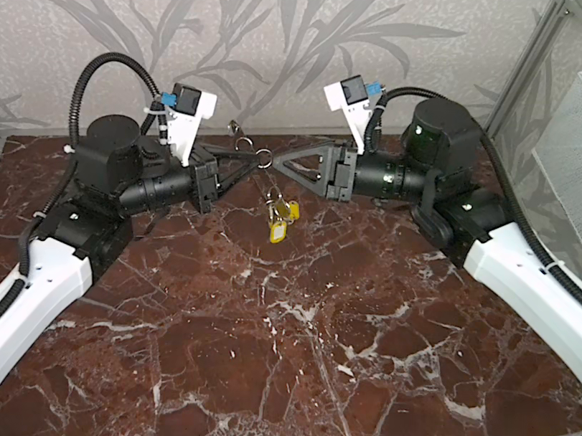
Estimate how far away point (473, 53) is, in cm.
113.3
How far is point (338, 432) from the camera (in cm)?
82.3
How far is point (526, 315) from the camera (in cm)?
51.0
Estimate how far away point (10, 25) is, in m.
1.065
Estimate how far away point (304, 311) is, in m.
0.953
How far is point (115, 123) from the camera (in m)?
0.574
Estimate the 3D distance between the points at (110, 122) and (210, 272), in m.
0.504
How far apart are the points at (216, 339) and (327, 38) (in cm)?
64.1
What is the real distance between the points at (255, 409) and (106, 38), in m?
0.760
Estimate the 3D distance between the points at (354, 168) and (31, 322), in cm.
37.8
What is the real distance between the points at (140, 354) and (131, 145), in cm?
48.5
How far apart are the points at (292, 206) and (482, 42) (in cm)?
52.9
